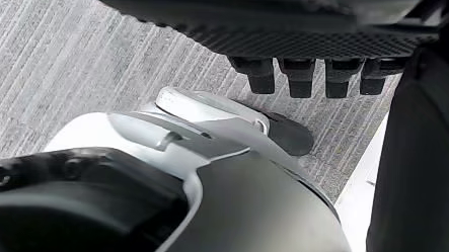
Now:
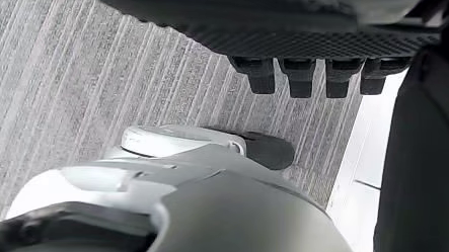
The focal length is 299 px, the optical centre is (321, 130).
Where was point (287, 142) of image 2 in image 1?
[308, 130]
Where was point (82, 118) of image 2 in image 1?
[125, 70]
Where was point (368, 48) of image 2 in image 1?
on the gripper
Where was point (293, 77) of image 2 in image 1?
on the gripper
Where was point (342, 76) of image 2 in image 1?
on the gripper
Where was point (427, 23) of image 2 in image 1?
on the gripper
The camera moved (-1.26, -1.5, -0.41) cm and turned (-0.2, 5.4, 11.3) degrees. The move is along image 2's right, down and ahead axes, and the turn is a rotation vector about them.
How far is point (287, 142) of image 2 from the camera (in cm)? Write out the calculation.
In image 1: (308, 130)
Lens distortion: small
Corrected for the turn = (308, 130) rotated by (0.2, -5.4, -11.3) degrees = (280, 134)
Parallax in y = 134 − 142 = -8 px, too small to triangulate
Depth by eye ≈ 60.0 cm
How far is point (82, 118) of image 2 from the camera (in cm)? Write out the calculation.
In image 1: (125, 70)
Lens distortion: small
Corrected for the turn = (125, 70) rotated by (0.2, -5.4, -11.3) degrees = (73, 110)
Parallax in x = 73 − 82 = -9 px, too small to triangulate
Depth by eye ≈ 54.1 cm
